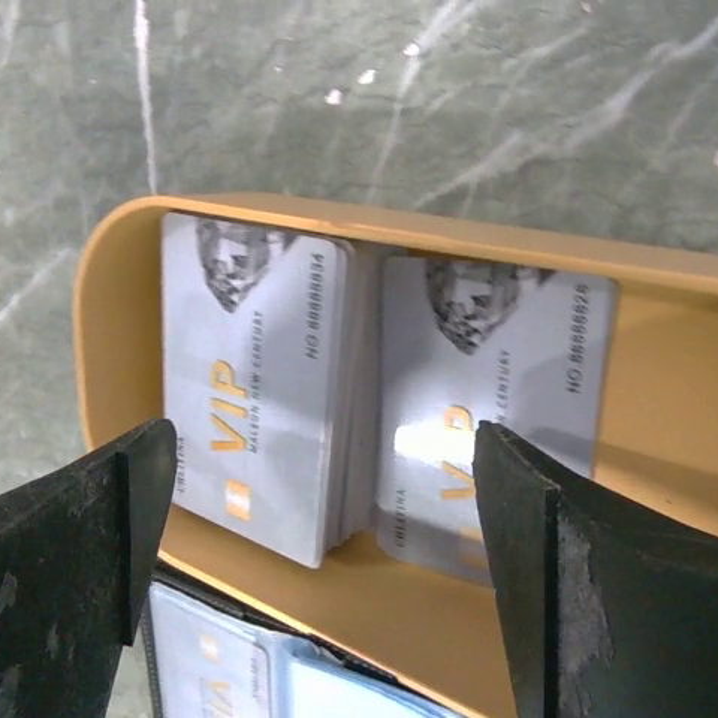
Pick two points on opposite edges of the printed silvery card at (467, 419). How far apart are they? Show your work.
Actual size ≈ 5.4 cm
Opposite edges: (381, 409), (595, 435)
Size in the image = √((595 - 381)² + (435 - 409)²) = 216 px
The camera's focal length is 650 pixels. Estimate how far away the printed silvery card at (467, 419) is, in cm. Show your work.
Distance from the camera = focal length × actual size / size in the image = 650 × 5.4 / 216 = 16.3 cm
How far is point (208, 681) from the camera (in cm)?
24.7
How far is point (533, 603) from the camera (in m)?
0.103
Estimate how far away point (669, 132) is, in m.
0.132
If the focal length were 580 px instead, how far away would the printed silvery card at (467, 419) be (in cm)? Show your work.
Distance from the camera = focal length × actual size / size in the image = 580 × 5.4 / 216 = 14.5 cm
